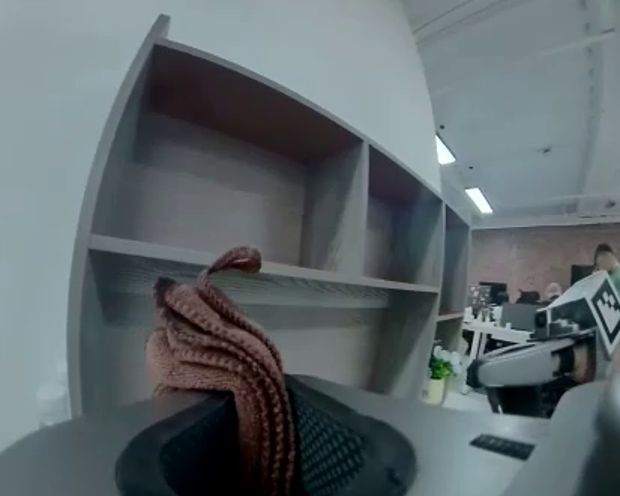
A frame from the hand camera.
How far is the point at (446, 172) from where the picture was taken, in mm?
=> 3524 mm
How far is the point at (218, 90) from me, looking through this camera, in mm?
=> 236 mm
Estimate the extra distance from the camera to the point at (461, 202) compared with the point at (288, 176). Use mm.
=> 3754 mm
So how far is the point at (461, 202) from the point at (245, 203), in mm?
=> 4962 mm
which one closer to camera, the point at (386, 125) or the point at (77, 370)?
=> the point at (77, 370)
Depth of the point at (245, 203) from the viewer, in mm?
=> 351 mm
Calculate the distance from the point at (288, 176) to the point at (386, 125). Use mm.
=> 436 mm
